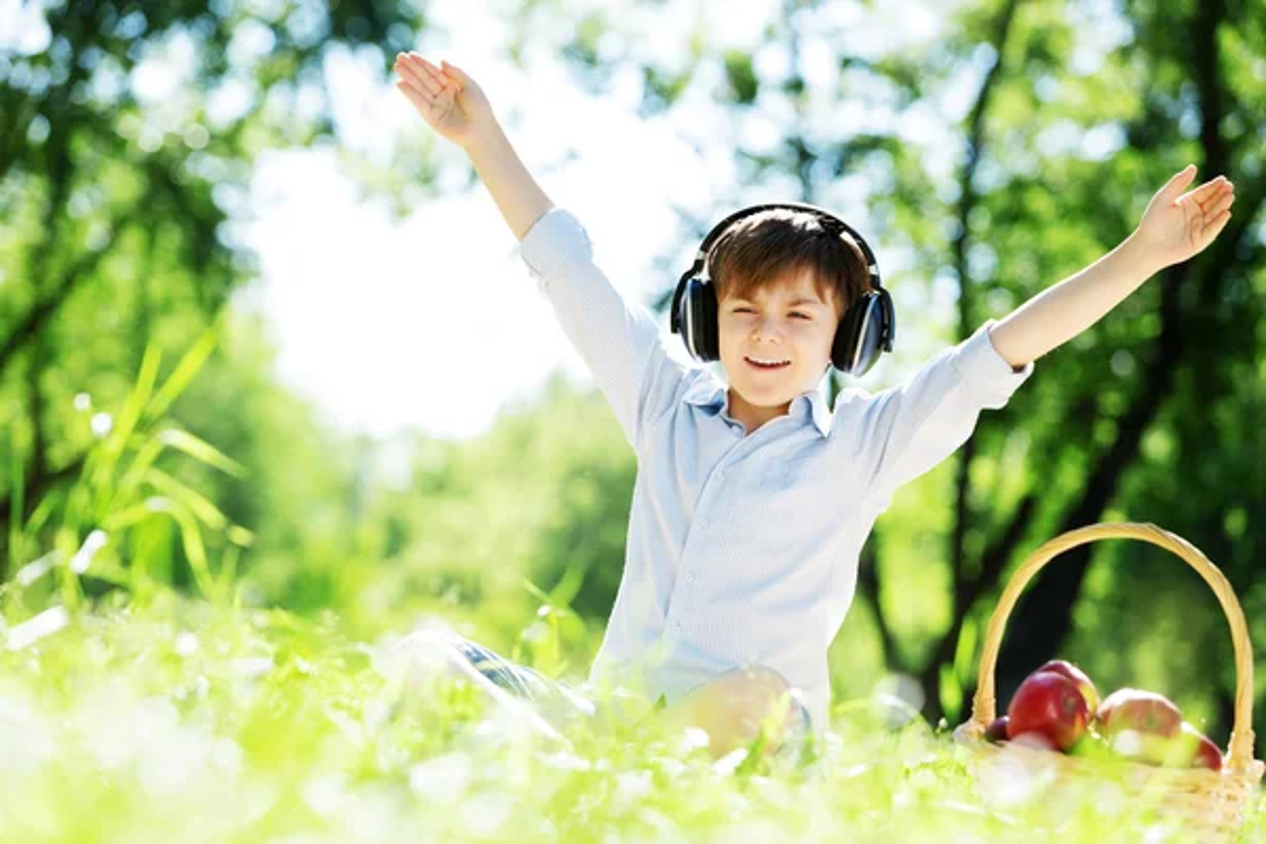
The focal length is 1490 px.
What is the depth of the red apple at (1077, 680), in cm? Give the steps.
Opposite edges: (1040, 665), (1096, 711)
Physical size ~ 16.7 cm
Size in the image = sqrt((1096 - 1040)**2 + (711 - 665)**2) = 72 px
Distance from the camera = focal length * physical size / size in the image = 1490 * 16.7 / 72 = 345.6 cm
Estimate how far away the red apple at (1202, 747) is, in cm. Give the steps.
Opposite edges: (1189, 723), (1199, 768)
Physical size ~ 10.0 cm
Size in the image = sqrt((1199 - 1189)**2 + (768 - 723)**2) = 46 px
Distance from the camera = focal length * physical size / size in the image = 1490 * 10.0 / 46 = 323.9 cm
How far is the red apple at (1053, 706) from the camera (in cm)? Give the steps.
Opposite edges: (1007, 711), (1088, 711)
Physical size ~ 18.0 cm
Size in the image = 1088 - 1007 = 81 px
Distance from the camera = focal length * physical size / size in the image = 1490 * 18.0 / 81 = 331.1 cm
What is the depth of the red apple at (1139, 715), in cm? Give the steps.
Opposite edges: (1096, 716), (1182, 718)
Physical size ~ 19.2 cm
Size in the image = sqrt((1182 - 1096)**2 + (718 - 716)**2) = 86 px
Distance from the camera = focal length * physical size / size in the image = 1490 * 19.2 / 86 = 332.7 cm
